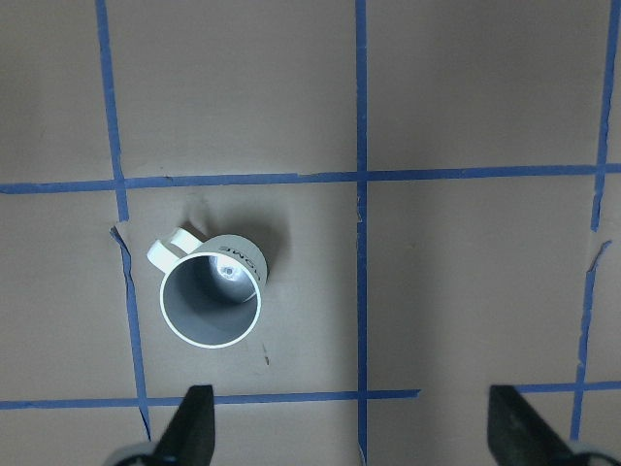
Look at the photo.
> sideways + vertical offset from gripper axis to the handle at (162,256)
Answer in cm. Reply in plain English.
In the plane normal to the approach direction, the tool must move to align with the handle at (162,256) by 14.1 cm to the left and 1.4 cm up.
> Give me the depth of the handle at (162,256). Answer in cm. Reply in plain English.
The camera sees the handle at (162,256) at a depth of 37.9 cm.
